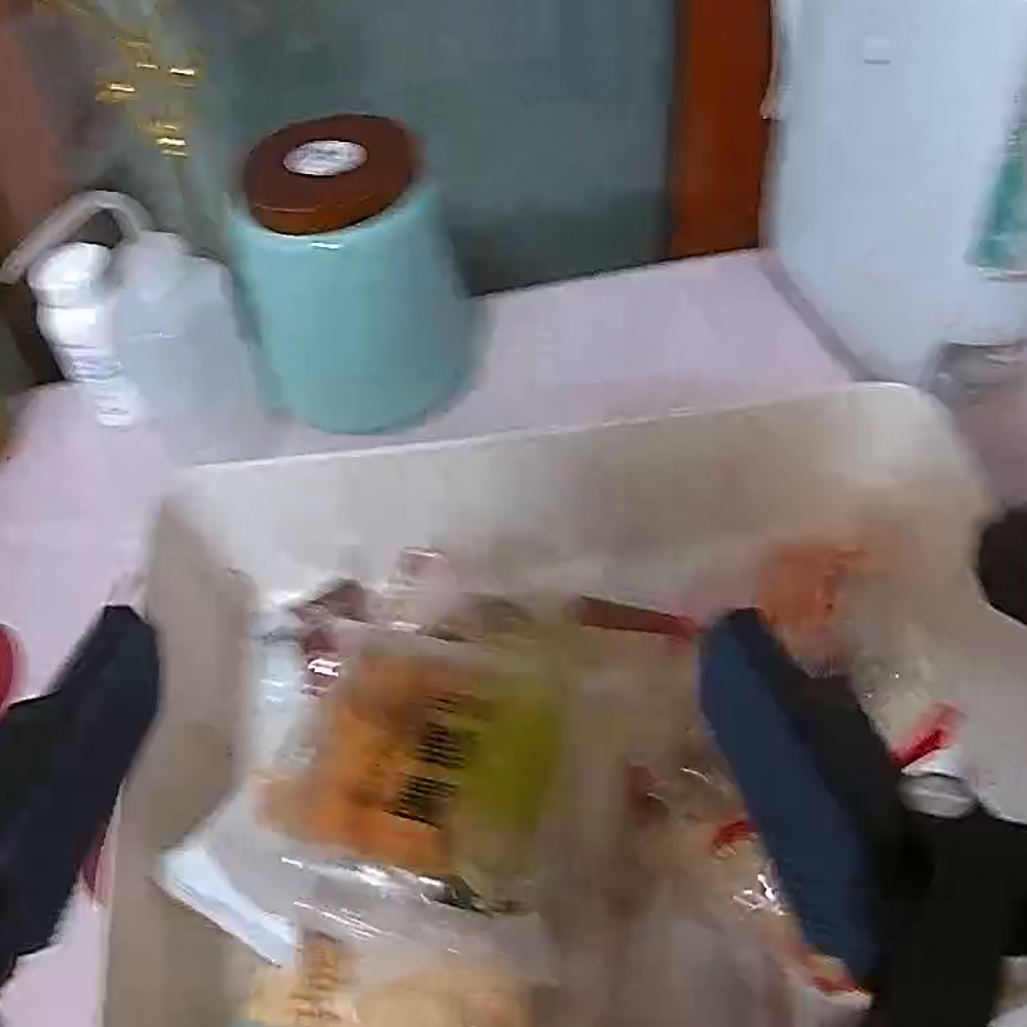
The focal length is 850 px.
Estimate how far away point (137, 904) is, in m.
0.217
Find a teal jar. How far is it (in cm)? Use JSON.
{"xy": [338, 245], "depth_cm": 35.4}
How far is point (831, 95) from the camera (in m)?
0.342
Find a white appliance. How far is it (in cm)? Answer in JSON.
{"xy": [1013, 7], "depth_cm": 22.3}
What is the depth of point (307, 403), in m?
0.423
